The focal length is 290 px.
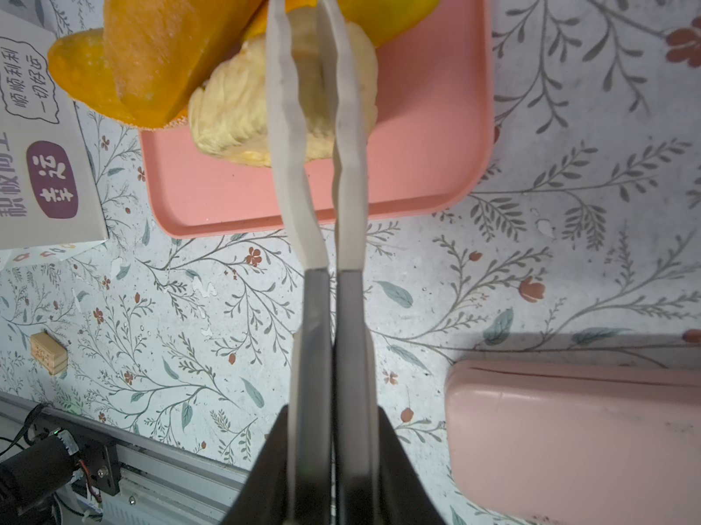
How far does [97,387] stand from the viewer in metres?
0.352

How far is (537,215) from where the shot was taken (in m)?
0.159

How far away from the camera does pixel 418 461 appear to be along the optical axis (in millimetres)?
205

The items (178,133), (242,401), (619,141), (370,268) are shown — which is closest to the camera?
(619,141)

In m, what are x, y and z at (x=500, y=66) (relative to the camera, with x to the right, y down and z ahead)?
(0.077, -0.095, 0.155)

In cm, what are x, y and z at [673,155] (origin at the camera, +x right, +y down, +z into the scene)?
(14.2, -4.5, 13.8)

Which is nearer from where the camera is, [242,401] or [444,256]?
[444,256]

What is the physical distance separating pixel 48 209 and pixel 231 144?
0.252 meters

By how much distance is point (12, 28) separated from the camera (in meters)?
0.255

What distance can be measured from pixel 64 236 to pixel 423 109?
13.19 inches

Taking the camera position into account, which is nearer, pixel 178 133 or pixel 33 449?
pixel 178 133

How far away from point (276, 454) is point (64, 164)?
36.1 centimetres

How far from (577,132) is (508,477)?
0.164 m

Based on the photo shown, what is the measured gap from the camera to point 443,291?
0.182 meters

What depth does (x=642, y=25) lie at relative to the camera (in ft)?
0.441

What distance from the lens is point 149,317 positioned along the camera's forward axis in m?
0.293

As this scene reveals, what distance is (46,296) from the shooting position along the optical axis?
37.1cm
